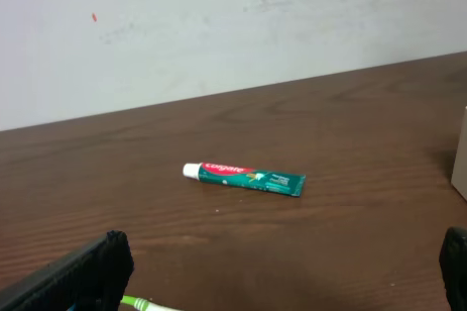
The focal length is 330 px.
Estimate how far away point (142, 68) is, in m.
0.581
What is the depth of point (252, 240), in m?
0.316
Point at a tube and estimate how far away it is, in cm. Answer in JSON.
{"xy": [278, 183], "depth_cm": 36.3}
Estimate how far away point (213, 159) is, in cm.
44.2
